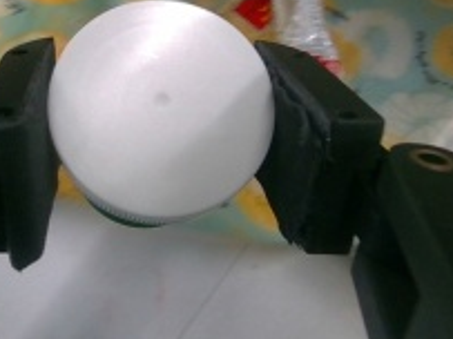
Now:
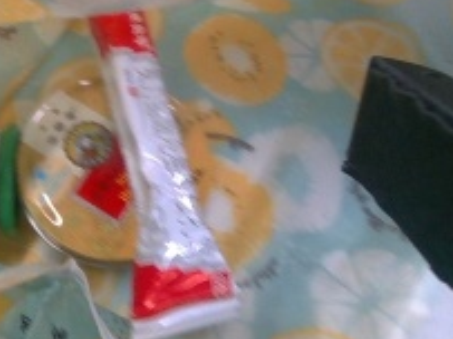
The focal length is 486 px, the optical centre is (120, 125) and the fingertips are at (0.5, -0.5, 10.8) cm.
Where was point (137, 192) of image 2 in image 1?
[278, 12]
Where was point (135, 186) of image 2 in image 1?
[277, 9]
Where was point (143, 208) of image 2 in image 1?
[284, 20]
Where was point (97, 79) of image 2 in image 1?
out of view
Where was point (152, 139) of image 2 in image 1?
out of view
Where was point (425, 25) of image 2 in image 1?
out of view
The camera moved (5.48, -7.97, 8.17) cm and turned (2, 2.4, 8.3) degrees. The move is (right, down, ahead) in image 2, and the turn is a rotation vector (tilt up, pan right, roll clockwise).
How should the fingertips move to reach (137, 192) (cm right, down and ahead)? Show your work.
Match in image 1: (278, 12)
Lens distortion: small
Corrected for the turn = (278, 12) rotated by (-2, -2.4, -8.3) degrees = (238, 11)
Disparity in y = 11 - 192 = -181 px
Pixels from centre = 11 - 125 = -114 px
Depth = (focal length × move down - pixels from centre × move ahead) / disparity = (486 × (-7.97) - (-114) × 8.17) / (-181) = (-3873.42 - (-931.38)) / (-181) = -2942.04 / (-181) = 16.3 cm
Right of the camera = (x - centre x) × depth / focal length = (137 - 120) × 16.3 / 486 = 0.6 cm
Down from the camera = (y - centre y) × depth / focal length = (192 - 125) × 16.3 / 486 = 2.2 cm
From the fingertips = (right, down, depth) - fingertips = (0.6, 2.2, 16.3) - (0.5, -0.5, 10.8) = (0.1, 2.7, 5.5) cm
Is that point where the fingertips would close? no
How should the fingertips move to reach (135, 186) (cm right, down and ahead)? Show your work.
Match in image 1: (277, 9)
Lens distortion: small
Corrected for the turn = (277, 9) rotated by (-2, -2.4, -8.3) degrees = (237, 8)
Disparity in y = 8 - 186 = -178 px
Pixels from centre = 8 - 125 = -117 px
Depth = (focal length × move down - pixels from centre × move ahead) / disparity = (486 × (-7.97) - (-117) × 8.17) / (-178) = (-3873.42 - (-955.89)) / (-178) = -2917.53 / (-178) = 16.4 cm
Right of the camera = (x - centre x) × depth / focal length = (135 - 120) × 16.4 / 486 = 0.5 cm
Down from the camera = (y - centre y) × depth / focal length = (186 - 125) × 16.4 / 486 = 2.1 cm
From the fingertips = (right, down, depth) - fingertips = (0.5, 2.1, 16.4) - (0.5, -0.5, 10.8) = (0.0, 2.6, 5.6) cm
Is that point where the fingertips would close? no
